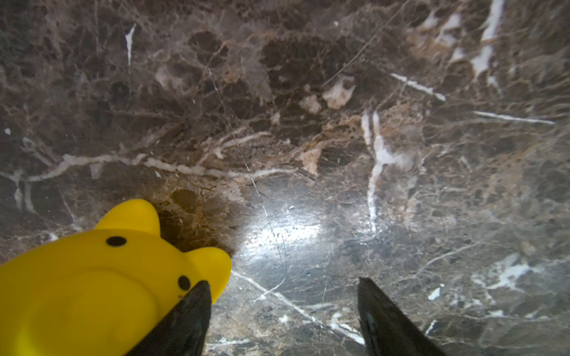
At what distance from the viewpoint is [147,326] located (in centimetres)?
8.3

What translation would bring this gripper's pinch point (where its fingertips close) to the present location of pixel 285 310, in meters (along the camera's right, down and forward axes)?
(0.000, 0.048, 0.063)

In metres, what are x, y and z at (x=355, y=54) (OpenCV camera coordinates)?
(0.035, -0.056, 0.097)

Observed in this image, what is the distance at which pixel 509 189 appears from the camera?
0.374 feet

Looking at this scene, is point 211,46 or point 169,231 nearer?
point 211,46

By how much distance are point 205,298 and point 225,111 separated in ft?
0.29

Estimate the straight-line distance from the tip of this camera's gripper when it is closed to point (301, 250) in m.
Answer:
0.04

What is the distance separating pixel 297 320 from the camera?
16.1 centimetres

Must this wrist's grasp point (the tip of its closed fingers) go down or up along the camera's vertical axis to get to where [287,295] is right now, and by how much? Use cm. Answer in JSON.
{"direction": "down", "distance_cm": 3.4}

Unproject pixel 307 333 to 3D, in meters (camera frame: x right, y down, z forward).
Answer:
(0.020, 0.121, 0.165)

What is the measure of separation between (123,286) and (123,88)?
9.5cm

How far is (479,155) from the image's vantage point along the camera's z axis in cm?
10.9

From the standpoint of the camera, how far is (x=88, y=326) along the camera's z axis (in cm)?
7.3

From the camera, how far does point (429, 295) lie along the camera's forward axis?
143 mm

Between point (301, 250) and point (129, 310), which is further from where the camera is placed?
point (301, 250)

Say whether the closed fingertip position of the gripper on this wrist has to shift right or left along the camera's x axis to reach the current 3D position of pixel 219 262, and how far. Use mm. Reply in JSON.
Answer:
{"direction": "left", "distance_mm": 43}

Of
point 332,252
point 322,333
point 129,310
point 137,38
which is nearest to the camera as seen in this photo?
point 129,310

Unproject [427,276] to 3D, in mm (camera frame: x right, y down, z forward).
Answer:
(100, 64, 138)

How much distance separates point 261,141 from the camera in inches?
4.52

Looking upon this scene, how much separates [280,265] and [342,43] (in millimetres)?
132

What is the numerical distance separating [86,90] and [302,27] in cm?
12.4

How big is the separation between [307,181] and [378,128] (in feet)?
0.16

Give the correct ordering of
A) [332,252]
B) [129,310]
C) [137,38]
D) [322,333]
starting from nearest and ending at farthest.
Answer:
[129,310] → [137,38] → [332,252] → [322,333]

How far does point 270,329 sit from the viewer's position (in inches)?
6.56

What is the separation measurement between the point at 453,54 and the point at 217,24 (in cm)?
11.4

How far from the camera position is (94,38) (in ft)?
0.34

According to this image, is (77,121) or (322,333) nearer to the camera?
(77,121)
